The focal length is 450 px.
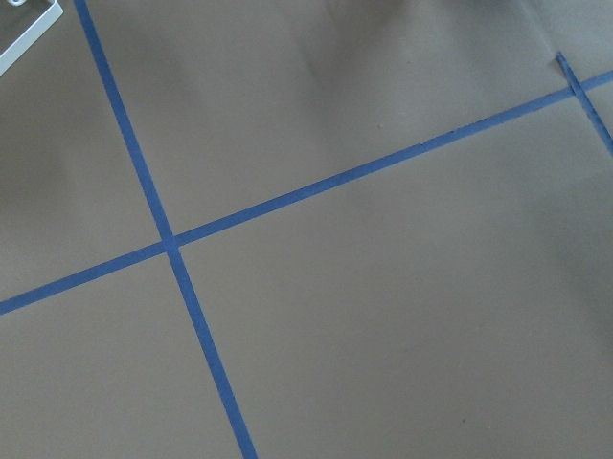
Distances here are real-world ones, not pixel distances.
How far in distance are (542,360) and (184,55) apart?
0.41 m

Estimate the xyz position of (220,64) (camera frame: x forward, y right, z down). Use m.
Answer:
(0.410, -0.079, -0.155)

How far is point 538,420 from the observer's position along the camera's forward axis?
0.36 metres

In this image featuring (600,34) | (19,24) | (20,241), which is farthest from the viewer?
(600,34)

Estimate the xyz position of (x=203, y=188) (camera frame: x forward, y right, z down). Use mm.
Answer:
(383, -89, -37)

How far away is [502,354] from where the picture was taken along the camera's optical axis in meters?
0.37

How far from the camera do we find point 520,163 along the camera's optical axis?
1.343 feet

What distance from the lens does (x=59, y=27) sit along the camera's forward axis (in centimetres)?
40.7

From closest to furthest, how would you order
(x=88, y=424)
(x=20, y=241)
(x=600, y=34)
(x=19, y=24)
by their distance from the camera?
(x=88, y=424) → (x=20, y=241) → (x=19, y=24) → (x=600, y=34)

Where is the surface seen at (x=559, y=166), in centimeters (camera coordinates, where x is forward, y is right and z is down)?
(41.1, 23.4, -6.1)

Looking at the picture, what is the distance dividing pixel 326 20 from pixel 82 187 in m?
0.27

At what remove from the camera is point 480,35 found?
437 mm

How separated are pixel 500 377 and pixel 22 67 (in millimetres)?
493

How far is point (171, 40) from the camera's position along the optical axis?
0.41m

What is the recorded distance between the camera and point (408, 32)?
0.43 m

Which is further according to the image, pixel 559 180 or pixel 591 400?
pixel 559 180

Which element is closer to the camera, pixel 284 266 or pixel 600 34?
pixel 284 266

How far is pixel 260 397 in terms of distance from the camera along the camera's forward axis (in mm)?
349

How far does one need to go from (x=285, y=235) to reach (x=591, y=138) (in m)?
0.30

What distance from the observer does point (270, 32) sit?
1.382ft

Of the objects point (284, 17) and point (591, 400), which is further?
point (284, 17)

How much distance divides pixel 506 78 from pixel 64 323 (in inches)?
17.65

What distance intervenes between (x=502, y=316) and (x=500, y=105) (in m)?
0.20
